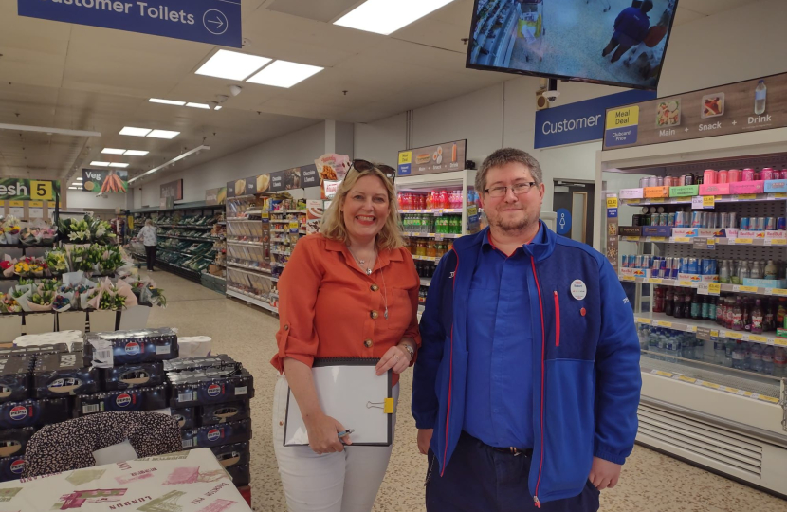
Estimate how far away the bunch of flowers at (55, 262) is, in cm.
509.8
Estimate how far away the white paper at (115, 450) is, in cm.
189.8
